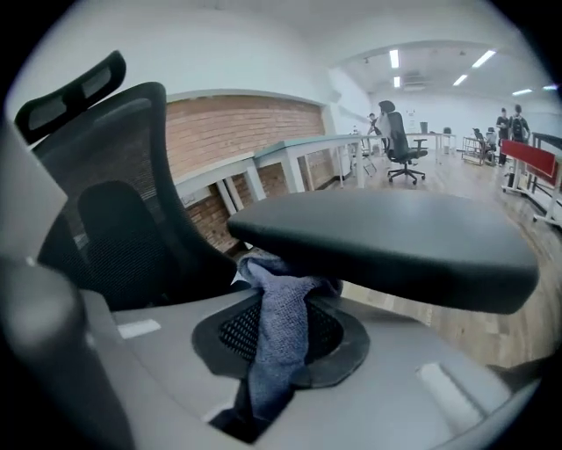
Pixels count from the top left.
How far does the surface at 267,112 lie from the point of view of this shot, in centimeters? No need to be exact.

roughly 117 cm

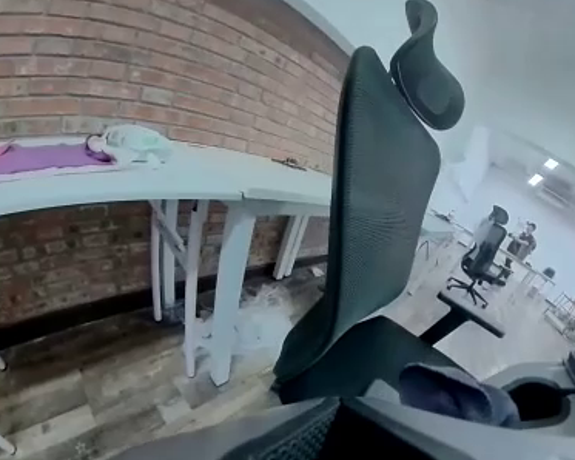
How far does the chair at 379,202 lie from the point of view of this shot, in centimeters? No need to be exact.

roughly 37 cm

